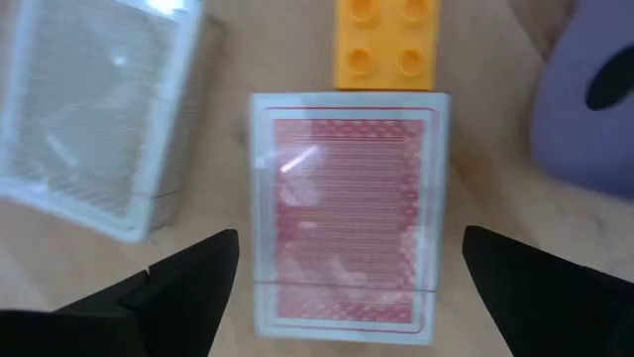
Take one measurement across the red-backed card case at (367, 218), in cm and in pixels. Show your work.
Real size ~ 6.7 cm
Edge pixels: (253, 218), (442, 218)
Size in pixels = 442 - 253 = 189 px
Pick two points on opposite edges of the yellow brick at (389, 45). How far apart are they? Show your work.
Real size ~ 3.3 cm
Edge pixels: (334, 45), (437, 45)
Size in pixels = 437 - 334 = 103 px
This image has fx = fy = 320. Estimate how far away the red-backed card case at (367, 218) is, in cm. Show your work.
Distance = focal length * real size / size in pixels = 320 * 6.7 / 189 = 11.3 cm
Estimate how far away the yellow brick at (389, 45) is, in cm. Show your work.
Distance = focal length * real size / size in pixels = 320 * 3.3 / 103 = 10.3 cm
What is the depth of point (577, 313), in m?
0.064
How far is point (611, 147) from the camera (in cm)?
7.4
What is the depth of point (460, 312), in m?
0.135
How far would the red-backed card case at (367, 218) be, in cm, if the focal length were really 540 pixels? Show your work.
Distance = focal length * real size / size in pixels = 540 * 6.7 / 189 = 19.1 cm
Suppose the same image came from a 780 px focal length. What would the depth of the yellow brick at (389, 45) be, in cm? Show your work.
Distance = focal length * real size / size in pixels = 780 * 3.3 / 103 = 25.0 cm
